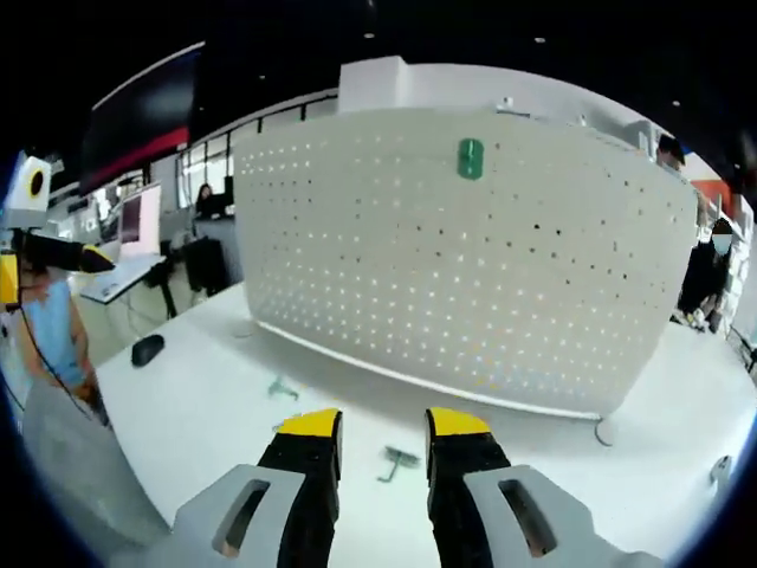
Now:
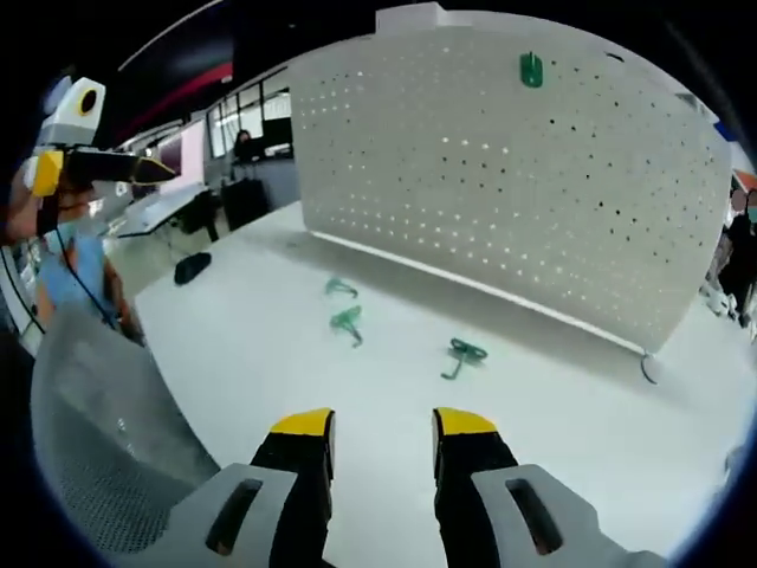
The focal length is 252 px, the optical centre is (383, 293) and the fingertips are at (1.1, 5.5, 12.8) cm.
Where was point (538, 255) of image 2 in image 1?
[491, 339]
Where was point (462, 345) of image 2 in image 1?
[396, 450]
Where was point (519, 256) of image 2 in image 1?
[472, 343]
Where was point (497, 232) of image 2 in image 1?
[449, 322]
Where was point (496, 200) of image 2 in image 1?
[441, 294]
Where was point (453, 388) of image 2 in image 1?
[388, 490]
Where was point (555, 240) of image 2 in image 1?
[509, 322]
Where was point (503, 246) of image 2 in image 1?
[456, 335]
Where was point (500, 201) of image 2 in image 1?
[446, 294]
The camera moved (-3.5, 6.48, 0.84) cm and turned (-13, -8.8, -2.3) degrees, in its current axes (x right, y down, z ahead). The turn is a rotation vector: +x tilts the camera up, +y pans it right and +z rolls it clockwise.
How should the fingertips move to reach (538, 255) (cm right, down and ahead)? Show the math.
Same point in image 1: (491, 339)
Lens distortion: too large to triangulate
Estimated depth ≈ 27.6 cm
Right of the camera ≈ 20.0 cm
Down from the camera ≈ -5.0 cm
From the fingertips = (right, down, depth) − fingertips = (20.0, -5.0, 27.6) − (1.1, 5.5, 12.8) = (18.9, -10.5, 14.8) cm
Would closing now pinch that exact spot? no
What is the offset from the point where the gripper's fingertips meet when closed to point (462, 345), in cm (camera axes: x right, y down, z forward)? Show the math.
Same point in image 1: (396, 450)
Lens distortion: too large to triangulate
Estimated depth ≈ 25.7 cm
Right of the camera ≈ 8.5 cm
Down from the camera ≈ 5.6 cm
From the fingertips = (right, down, depth) − fingertips = (8.5, 5.6, 25.7) − (1.1, 5.5, 12.8) = (7.4, 0.1, 12.9) cm
Would closing now pinch that exact spot? no
